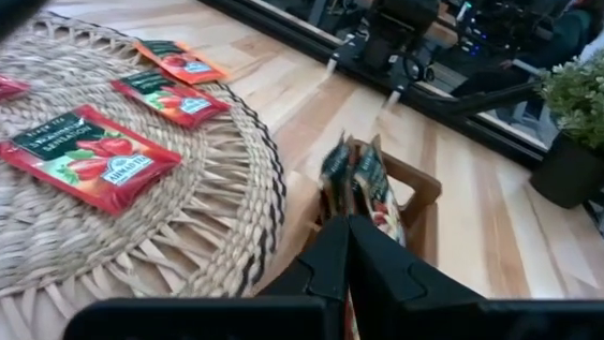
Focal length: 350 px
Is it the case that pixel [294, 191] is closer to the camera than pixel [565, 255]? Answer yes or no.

yes

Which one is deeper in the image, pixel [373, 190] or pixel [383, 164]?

pixel [383, 164]

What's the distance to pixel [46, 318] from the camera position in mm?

143 millimeters

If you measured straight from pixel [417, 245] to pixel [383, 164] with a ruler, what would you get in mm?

54 millimeters

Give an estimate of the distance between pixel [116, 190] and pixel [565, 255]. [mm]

419 millimeters

